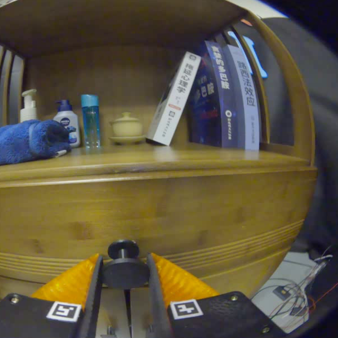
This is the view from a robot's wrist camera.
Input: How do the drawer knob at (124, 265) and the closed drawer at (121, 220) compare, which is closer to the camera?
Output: the drawer knob
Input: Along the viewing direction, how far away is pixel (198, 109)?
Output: 40.3 centimetres
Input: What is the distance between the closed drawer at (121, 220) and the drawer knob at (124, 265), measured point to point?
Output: 4.5 centimetres
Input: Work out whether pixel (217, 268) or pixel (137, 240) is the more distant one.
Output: pixel (217, 268)
